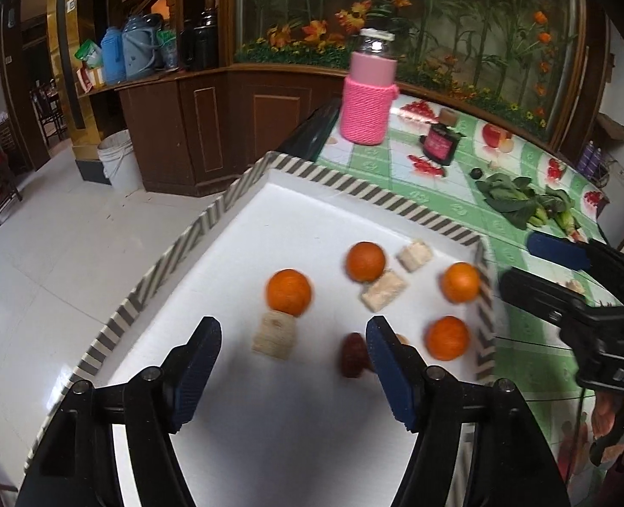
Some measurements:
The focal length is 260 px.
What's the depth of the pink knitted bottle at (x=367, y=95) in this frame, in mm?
Looks like 319 mm.
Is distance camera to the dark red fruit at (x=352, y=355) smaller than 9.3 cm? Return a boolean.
False
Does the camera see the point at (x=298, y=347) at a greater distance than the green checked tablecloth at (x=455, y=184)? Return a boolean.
False
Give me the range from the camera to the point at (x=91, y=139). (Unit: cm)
It's 120.7 cm away.
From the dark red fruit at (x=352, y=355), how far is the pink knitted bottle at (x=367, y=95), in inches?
Roughly 13.2 in in a straight line.
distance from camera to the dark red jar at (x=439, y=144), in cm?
The dark red jar at (x=439, y=144) sits about 35.9 cm away.
